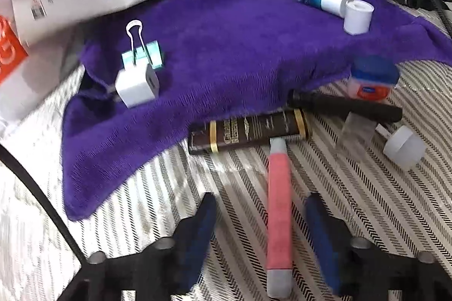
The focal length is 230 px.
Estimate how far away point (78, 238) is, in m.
0.12
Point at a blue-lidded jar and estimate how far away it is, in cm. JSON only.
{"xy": [373, 78], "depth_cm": 14.0}
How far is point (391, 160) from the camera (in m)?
0.13
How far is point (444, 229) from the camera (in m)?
0.10
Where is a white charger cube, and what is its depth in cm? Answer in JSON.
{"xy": [138, 84], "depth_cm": 16.2}
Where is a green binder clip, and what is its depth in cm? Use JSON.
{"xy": [141, 56], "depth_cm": 19.6}
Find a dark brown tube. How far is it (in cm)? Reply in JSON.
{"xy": [249, 131], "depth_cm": 14.5}
